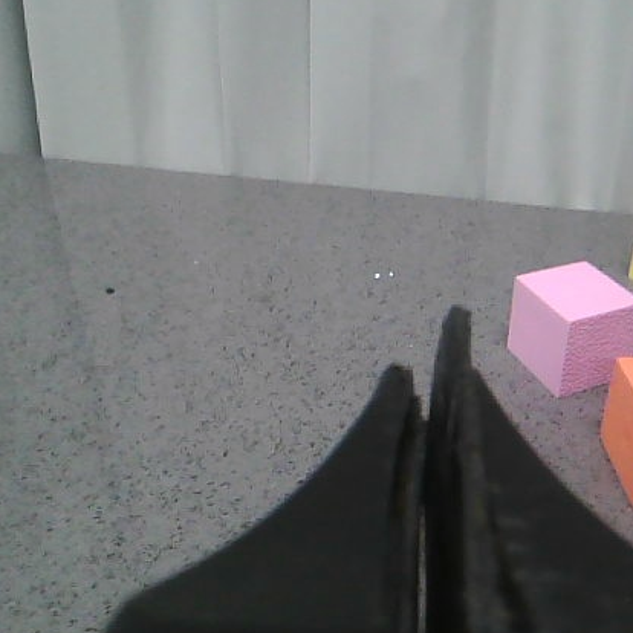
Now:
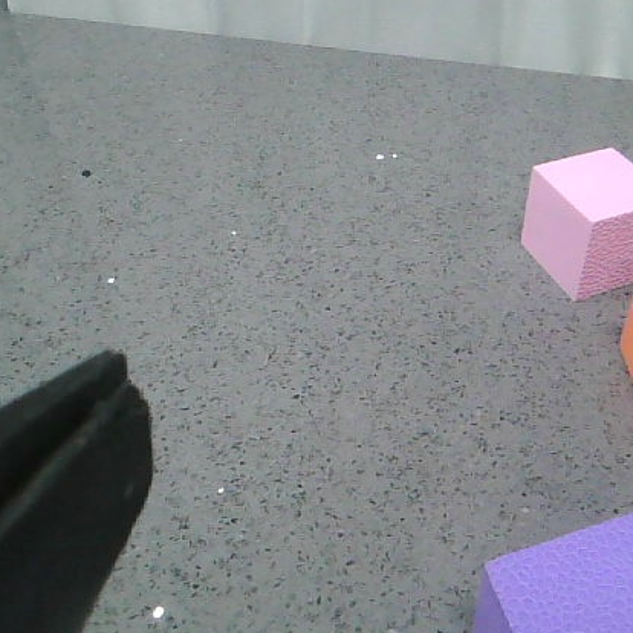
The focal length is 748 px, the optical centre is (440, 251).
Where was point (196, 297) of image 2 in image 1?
[208, 395]
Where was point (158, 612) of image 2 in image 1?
out of view
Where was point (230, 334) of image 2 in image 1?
[239, 427]
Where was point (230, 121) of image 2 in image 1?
[241, 246]
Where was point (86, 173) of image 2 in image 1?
[109, 290]
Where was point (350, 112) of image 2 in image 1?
[351, 238]
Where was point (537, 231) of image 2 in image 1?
[521, 335]
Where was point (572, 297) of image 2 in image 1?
[555, 394]
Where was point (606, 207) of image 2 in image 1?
[582, 308]
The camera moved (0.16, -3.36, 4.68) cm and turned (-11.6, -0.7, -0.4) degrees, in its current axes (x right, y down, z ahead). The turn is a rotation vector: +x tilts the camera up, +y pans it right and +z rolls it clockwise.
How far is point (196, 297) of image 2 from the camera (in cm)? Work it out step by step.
In image 1: (208, 395)
Lens distortion: small
With the camera's turn undone = (208, 395) rotated by (11.6, 0.7, 0.4) degrees = (222, 240)
Disparity in y = 240 − 297 = -57 px
Pixels from centre = 240 − 251 = -11 px
Depth = (focal length × move down − pixels from centre × move ahead) / disparity = (748 × (-3.36) − (-11) × 4.68) / (-57) = (-2513.28 − (-51.48)) / (-57) = -2461.8 / (-57) = 43.2 cm
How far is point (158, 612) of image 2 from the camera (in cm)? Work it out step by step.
In image 1: out of view, so can't triangulate
Depth by eye ≈ 29.2 cm
